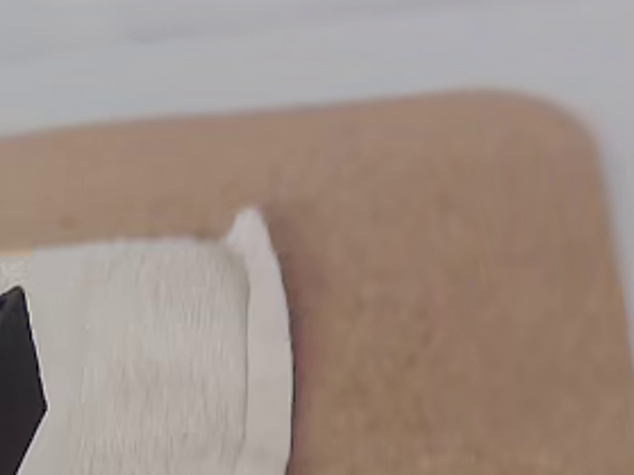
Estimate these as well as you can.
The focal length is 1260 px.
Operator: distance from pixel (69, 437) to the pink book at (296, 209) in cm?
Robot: No pink book in view
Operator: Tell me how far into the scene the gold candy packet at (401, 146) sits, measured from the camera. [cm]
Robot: No gold candy packet visible
